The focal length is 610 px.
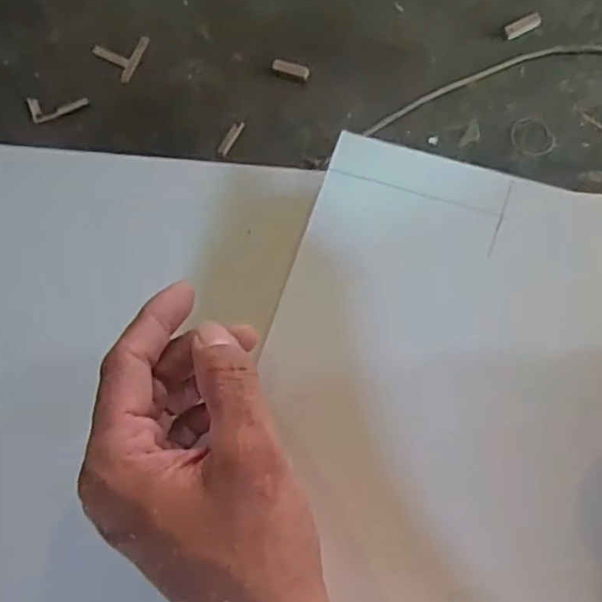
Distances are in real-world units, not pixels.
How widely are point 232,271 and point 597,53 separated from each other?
113.0cm

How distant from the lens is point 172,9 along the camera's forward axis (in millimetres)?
1317

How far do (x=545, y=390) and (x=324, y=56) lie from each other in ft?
3.70

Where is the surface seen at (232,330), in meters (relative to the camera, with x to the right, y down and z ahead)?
(-0.029, 0.012, 0.260)

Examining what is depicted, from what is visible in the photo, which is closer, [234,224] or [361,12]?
[234,224]

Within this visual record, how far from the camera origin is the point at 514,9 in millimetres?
1218

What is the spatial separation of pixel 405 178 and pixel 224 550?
179mm

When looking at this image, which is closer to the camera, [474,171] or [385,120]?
[474,171]

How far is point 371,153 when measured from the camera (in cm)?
28.9

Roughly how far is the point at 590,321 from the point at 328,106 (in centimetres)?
104.3

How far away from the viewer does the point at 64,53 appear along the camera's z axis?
131.0 centimetres

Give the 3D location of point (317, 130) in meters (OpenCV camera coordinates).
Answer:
(0.033, -0.326, 1.206)

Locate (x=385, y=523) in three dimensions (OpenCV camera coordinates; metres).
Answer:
(0.036, 0.095, 0.253)

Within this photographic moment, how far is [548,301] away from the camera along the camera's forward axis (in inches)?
10.30

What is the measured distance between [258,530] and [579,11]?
1.27m

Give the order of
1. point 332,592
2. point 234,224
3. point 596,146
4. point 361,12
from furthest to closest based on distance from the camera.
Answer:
point 361,12
point 596,146
point 234,224
point 332,592

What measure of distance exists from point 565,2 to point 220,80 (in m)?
0.68

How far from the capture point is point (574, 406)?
0.25 m

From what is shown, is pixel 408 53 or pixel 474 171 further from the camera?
pixel 408 53

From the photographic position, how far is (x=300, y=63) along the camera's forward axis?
4.110 ft

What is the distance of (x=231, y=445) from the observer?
8.22 inches

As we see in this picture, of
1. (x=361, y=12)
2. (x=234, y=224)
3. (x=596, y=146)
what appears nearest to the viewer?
(x=234, y=224)

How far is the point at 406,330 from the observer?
27.0cm
